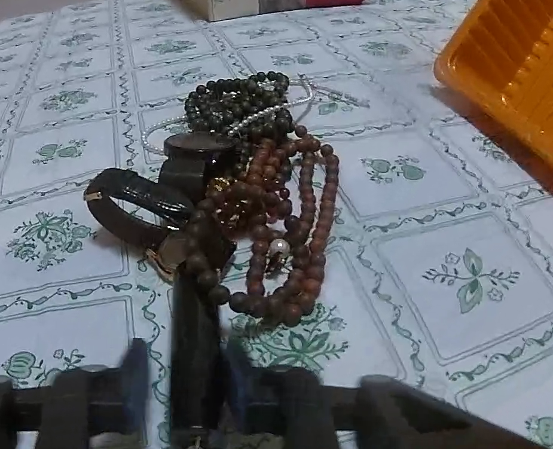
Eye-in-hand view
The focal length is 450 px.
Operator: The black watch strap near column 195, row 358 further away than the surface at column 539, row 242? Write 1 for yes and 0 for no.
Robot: 0
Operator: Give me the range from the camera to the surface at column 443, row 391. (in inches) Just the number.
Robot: 6.1
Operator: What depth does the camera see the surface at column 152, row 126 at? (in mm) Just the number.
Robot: 289
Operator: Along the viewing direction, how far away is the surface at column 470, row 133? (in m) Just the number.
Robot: 0.290
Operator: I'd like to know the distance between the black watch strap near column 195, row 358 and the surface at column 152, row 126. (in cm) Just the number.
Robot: 19.4
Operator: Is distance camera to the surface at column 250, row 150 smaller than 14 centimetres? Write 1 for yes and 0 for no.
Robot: 0
